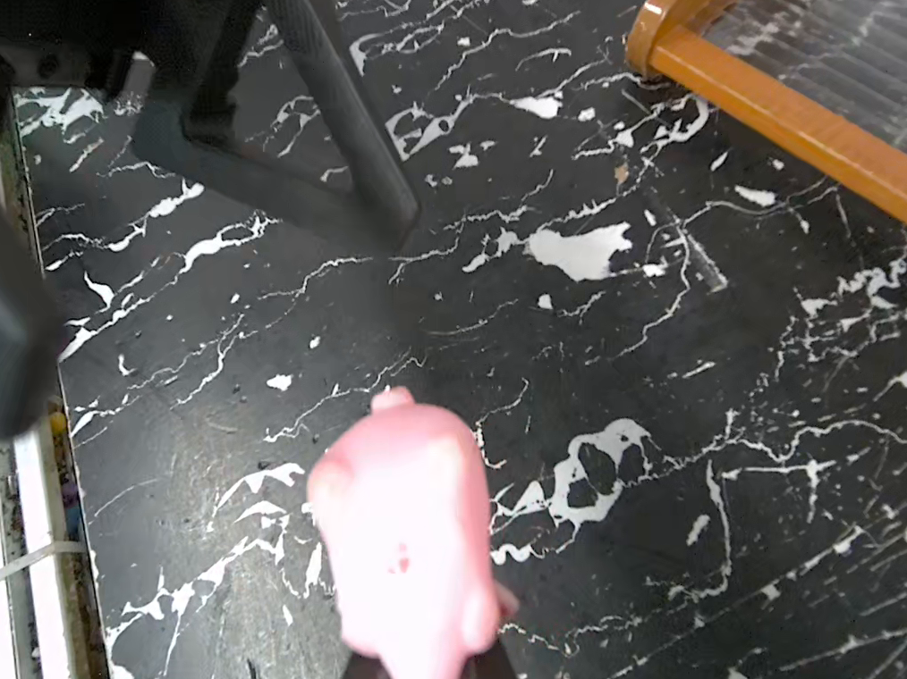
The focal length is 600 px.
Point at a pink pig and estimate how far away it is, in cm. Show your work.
Pixel: (399, 498)
Edges: (338, 607), (491, 570)
Span in pixels = √((491 - 338)² + (607 - 570)²) = 157 px
True span ≈ 2.1 cm
Depth = focal length × true span / span in pixels = 600 × 2.1 / 157 = 8.0 cm
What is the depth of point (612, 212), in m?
0.250
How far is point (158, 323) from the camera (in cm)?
26.1
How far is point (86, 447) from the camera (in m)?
0.243
